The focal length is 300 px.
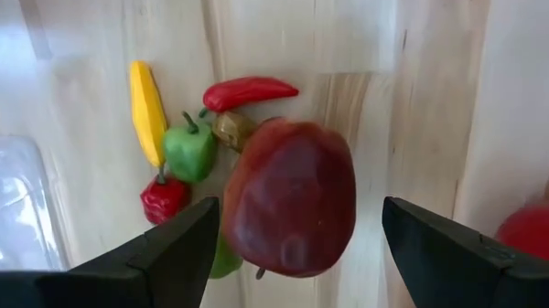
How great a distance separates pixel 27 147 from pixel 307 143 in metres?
0.206

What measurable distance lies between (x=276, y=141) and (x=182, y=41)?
88 mm

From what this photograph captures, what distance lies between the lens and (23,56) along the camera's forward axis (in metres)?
0.189

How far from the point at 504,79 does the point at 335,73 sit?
87mm

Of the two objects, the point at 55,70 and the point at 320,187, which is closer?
the point at 320,187

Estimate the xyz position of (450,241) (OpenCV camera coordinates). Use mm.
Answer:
(43, 21, 71)

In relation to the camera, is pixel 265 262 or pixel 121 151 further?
pixel 121 151

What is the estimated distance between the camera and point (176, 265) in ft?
0.233

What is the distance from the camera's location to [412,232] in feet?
0.284

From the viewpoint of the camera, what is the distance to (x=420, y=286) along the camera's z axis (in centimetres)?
8.4

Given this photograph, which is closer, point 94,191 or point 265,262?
point 265,262

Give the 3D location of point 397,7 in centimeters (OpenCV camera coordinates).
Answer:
(6.2, -7.4, 15.0)

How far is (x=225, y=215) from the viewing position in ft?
0.463

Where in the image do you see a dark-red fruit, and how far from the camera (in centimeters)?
[291, 196], 12.7 centimeters

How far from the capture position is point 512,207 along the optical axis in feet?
0.562

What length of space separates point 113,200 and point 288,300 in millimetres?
148

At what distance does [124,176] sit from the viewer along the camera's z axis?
206 mm

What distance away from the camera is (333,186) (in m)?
0.130
